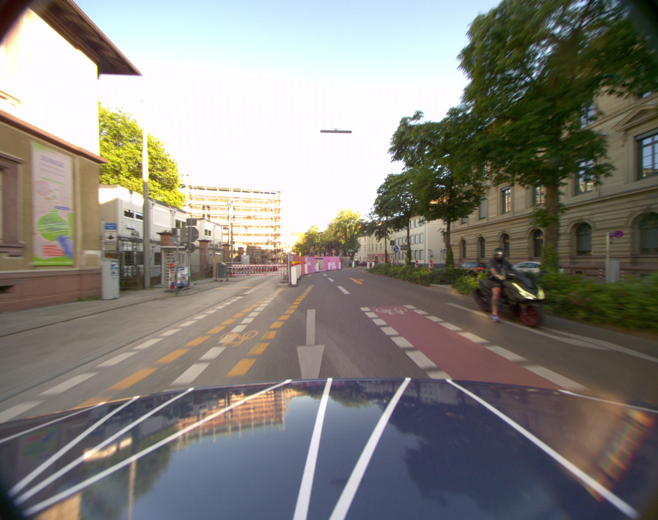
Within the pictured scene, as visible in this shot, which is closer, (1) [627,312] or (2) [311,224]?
(1) [627,312]

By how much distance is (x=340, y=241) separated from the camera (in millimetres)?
57365

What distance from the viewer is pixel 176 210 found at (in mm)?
17916

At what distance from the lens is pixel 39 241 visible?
768 centimetres

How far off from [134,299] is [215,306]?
14.9ft

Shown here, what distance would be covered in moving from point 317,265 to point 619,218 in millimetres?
25106

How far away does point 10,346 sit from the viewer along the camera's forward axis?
485 cm

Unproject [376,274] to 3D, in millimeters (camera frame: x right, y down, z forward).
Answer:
(4547, 1166, 22638)

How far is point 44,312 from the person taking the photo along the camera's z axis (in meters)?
7.38

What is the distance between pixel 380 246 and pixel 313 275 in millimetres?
46686

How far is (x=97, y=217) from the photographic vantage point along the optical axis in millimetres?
9623

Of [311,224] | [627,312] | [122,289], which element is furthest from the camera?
[311,224]

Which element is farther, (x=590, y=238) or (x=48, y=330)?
(x=590, y=238)

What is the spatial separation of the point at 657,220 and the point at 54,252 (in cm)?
2949

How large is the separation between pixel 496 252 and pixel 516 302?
24751 millimetres

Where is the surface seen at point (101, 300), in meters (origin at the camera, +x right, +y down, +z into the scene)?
(-9.02, 1.49, 9.10)

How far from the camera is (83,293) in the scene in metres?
8.89

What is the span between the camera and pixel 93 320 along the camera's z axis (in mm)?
7049

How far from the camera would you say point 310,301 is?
9.47m

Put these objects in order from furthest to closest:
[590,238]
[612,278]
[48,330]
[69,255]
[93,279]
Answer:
[590,238], [612,278], [93,279], [69,255], [48,330]

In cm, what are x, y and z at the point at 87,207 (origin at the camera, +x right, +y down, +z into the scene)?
(-973, -222, 927)

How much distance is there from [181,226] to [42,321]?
1362 cm
